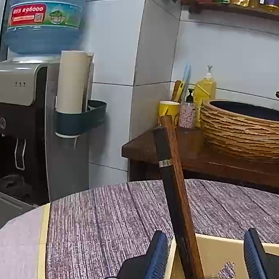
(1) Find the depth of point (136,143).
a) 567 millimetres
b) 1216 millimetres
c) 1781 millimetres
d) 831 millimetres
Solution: d) 831 millimetres
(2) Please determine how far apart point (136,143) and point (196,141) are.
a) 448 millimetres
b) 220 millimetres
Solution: b) 220 millimetres
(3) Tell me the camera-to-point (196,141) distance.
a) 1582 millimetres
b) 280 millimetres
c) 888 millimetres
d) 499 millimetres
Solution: c) 888 millimetres
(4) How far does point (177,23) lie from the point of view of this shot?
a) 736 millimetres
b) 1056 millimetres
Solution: b) 1056 millimetres
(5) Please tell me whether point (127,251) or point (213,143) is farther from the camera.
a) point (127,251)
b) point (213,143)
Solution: b) point (213,143)
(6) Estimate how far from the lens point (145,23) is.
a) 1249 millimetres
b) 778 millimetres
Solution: b) 778 millimetres
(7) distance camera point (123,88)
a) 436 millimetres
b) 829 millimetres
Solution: b) 829 millimetres
